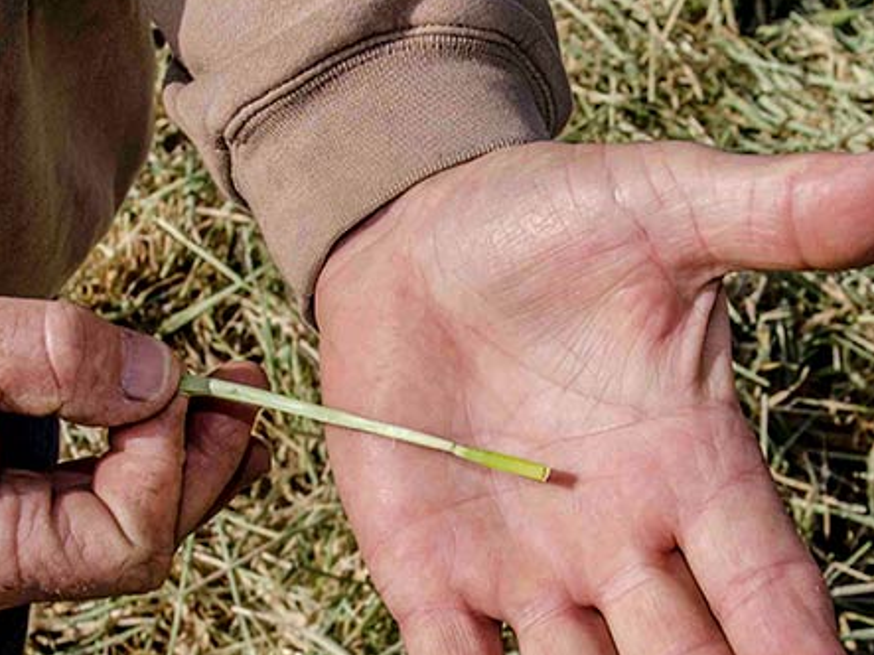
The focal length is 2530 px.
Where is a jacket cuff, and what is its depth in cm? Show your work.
Position in the image: (379, 135)
Edge pixels: (245, 202), (529, 60)
Apparent size = √((529 − 245)² + (202 − 60)²) = 318 px
Actual size ≈ 8.2 cm
Distance = focal length × actual size / apparent size = 2530 × 8.2 / 318 = 65.2 cm
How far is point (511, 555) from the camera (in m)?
0.65
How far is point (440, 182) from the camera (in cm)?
64.8
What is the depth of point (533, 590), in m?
0.64
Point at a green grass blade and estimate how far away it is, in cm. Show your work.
Position in the image: (358, 425)
Edge pixels: (180, 381), (551, 472)
Apparent size = √((551 − 180)² + (472 − 381)²) = 382 px
Actual size ≈ 9.5 cm
Distance = focal length × actual size / apparent size = 2530 × 9.5 / 382 = 62.9 cm
